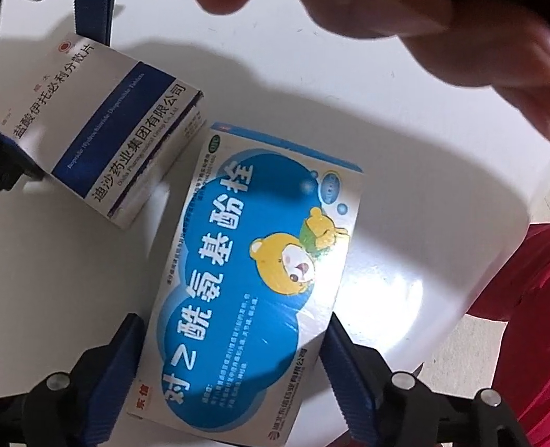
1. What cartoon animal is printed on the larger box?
a yellow bear
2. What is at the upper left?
a small medicine box
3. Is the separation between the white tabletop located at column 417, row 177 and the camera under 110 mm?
no
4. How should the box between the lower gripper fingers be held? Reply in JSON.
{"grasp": "by its two long sides", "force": "gentle", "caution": "avoid crushing the cardboard"}
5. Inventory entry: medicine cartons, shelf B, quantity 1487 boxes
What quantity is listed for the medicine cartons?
1487 boxes
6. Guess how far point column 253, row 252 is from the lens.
103 mm
